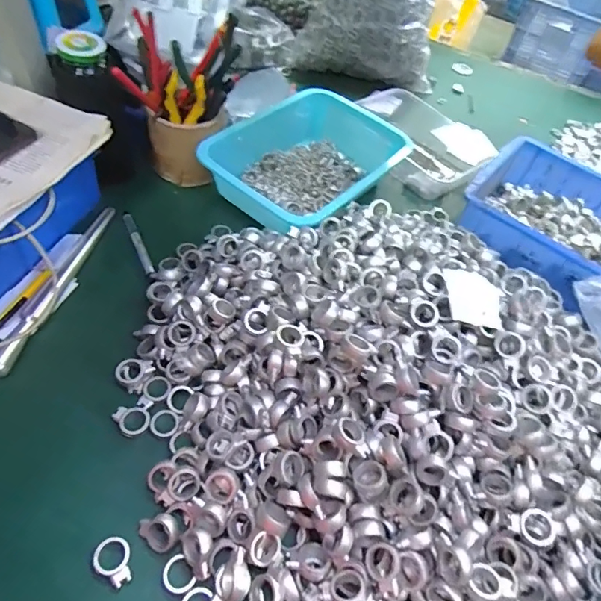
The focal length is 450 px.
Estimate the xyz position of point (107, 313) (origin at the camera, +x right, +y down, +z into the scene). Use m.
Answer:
(-0.202, 0.014, 0.477)

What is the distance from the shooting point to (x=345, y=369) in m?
0.408

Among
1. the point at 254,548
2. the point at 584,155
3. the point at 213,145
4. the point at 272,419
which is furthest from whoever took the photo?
the point at 584,155

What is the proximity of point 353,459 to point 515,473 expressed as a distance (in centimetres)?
14.0

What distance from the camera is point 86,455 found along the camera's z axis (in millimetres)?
401

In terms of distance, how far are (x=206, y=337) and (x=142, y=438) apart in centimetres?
11.1

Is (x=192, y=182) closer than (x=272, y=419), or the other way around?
(x=272, y=419)

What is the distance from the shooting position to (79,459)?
1.310ft

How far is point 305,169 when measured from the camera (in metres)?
0.646

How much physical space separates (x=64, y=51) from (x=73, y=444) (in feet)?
1.275

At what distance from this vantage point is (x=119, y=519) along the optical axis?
0.373m

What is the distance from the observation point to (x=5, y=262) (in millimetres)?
457

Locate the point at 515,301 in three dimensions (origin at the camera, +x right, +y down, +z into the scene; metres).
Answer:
(0.212, 0.001, 0.444)

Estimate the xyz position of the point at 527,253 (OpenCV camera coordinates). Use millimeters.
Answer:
(287, -59, 569)

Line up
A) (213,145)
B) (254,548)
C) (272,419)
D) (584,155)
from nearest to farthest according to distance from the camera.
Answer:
(254,548), (272,419), (213,145), (584,155)

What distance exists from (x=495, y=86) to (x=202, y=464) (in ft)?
3.019

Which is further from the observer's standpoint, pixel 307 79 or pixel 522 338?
pixel 307 79

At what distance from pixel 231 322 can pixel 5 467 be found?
22.8 cm

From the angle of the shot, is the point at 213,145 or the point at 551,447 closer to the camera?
the point at 551,447

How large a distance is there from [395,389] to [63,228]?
422mm

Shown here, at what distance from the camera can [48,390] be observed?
43.1 cm

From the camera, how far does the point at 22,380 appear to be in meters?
0.437

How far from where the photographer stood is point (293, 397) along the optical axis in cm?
40.1
